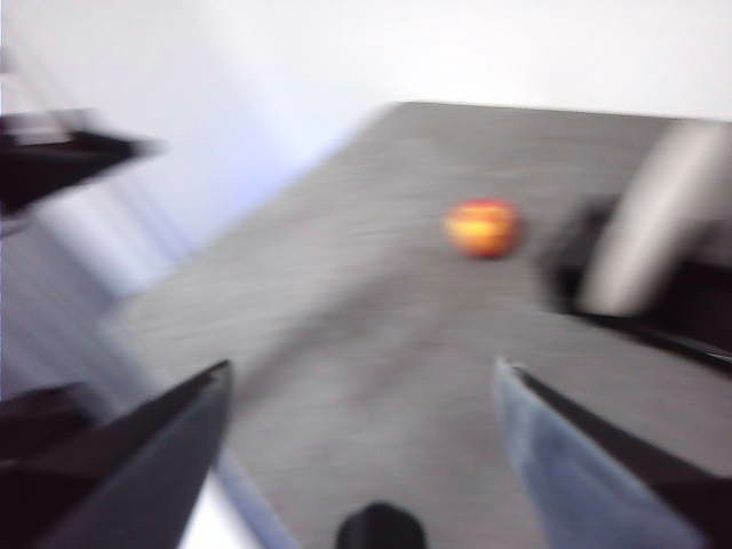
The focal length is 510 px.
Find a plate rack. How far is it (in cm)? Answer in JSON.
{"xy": [686, 297], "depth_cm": 50.5}
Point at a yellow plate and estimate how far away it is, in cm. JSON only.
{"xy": [652, 219], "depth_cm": 37.8}
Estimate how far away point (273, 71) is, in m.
1.40
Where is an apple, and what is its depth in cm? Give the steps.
Pixel: (483, 227)
Edge pixels: (483, 198), (483, 259)
Apparent span = 259 − 198 = 61 px
Real span ≈ 7.5 cm
Depth = focal length × real span / apparent span = 510 × 7.5 / 61 = 62.7 cm
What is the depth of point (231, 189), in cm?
150.9
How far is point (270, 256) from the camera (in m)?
0.85
